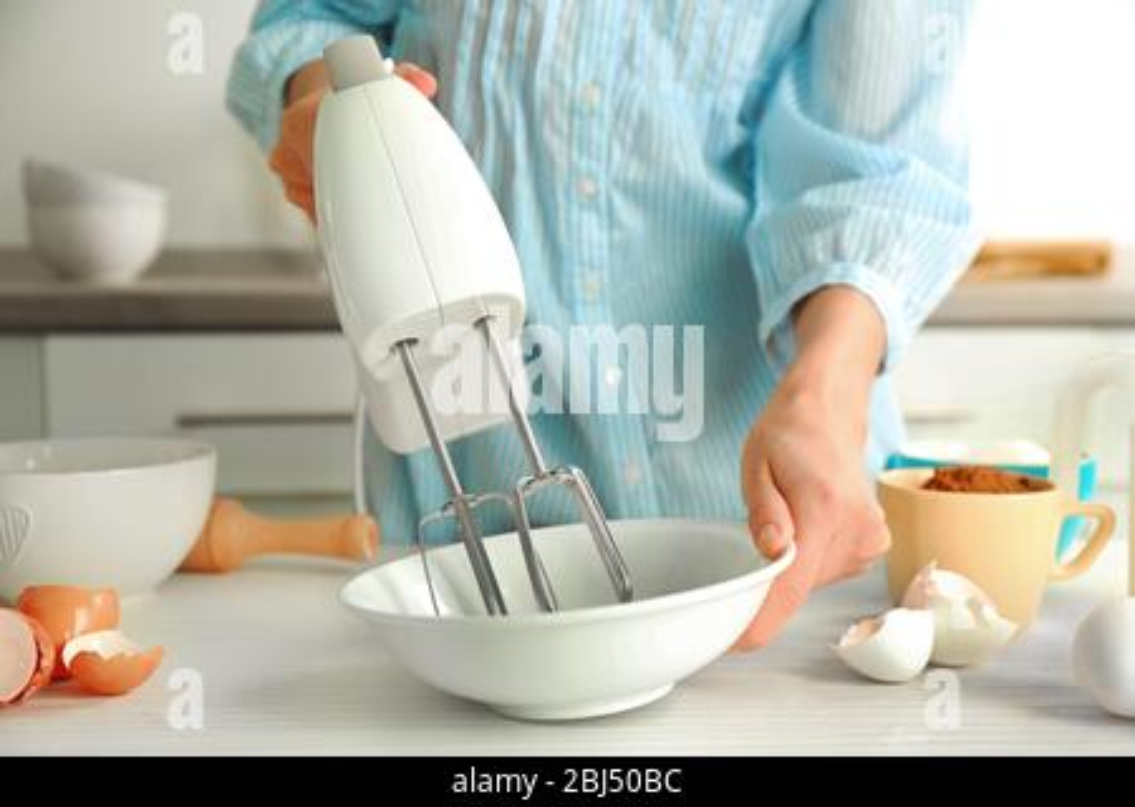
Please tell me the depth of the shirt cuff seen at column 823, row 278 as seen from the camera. The shirt cuff seen at column 823, row 278 appears at a camera distance of 135.2 centimetres.
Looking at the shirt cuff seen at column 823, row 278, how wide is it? In reality, the shirt cuff seen at column 823, row 278 is 8.4 centimetres wide.
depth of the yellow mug The yellow mug lies at roughly 123.4 centimetres from the camera.
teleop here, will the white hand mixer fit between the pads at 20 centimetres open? Yes.
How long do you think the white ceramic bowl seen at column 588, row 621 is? In real life, the white ceramic bowl seen at column 588, row 621 is about 19.2 centimetres long.
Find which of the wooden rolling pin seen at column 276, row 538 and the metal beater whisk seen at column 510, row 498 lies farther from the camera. Given the wooden rolling pin seen at column 276, row 538 and the metal beater whisk seen at column 510, row 498, the farther one from the lens is the wooden rolling pin.
